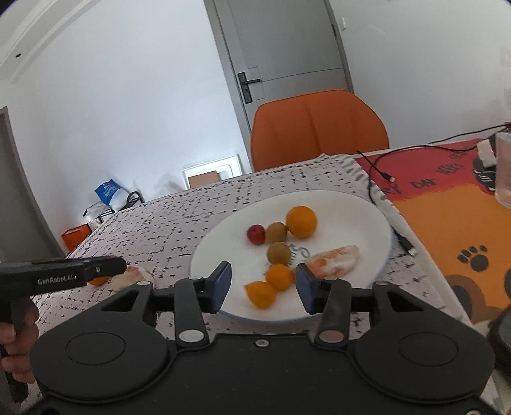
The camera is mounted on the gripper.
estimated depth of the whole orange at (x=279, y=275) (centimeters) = 21.1
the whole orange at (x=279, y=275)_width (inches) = 1.0
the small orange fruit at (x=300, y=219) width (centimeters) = 3.7
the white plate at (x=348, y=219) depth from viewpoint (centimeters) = 26.2
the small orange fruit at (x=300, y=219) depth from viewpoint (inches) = 10.6
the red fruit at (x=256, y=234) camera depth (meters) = 0.286
